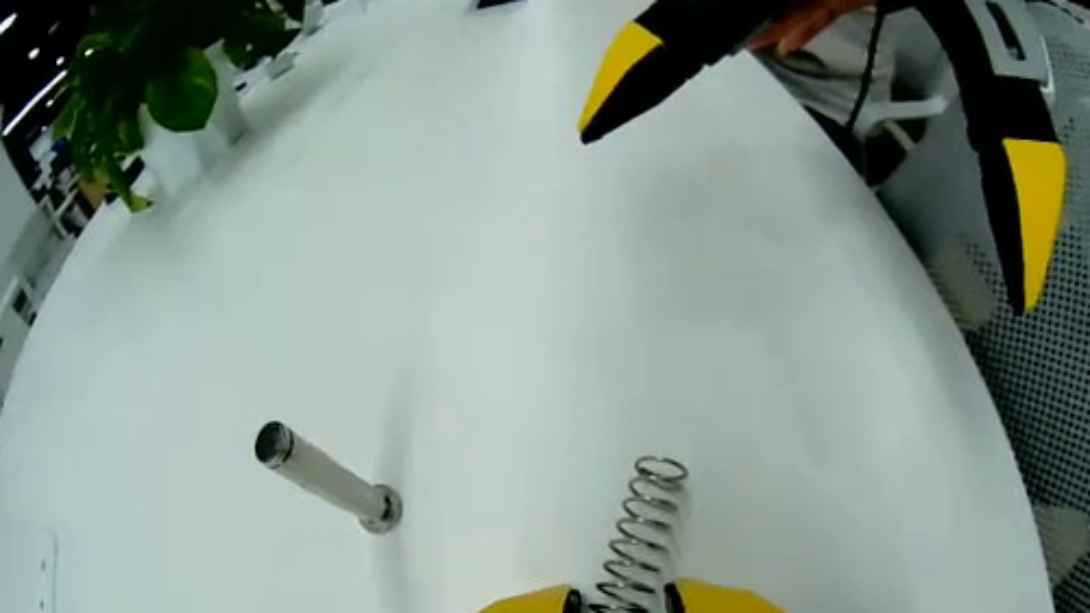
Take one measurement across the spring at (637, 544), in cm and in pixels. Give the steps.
Actual span ≈ 1.8 cm
Opposite edges: (616, 537), (672, 557)
Span in the image = sqrt((672 - 616)^2 + (557 - 537)^2) = 59 px
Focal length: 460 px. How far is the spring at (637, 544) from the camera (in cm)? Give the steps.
Distance = focal length * actual span / span in the image = 460 * 1.8 / 59 = 14.0 cm
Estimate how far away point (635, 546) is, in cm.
13.2
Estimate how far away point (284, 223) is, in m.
0.235
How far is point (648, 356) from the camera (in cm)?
16.6
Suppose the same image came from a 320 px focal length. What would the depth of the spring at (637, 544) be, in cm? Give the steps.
Distance = focal length * actual span / span in the image = 320 * 1.8 / 59 = 9.8 cm
